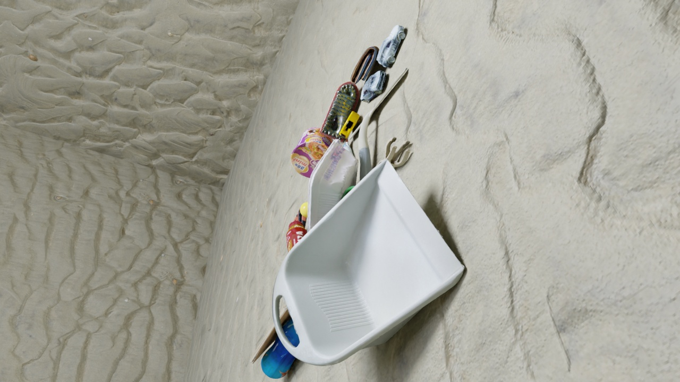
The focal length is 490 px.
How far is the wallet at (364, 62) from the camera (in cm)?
111.1
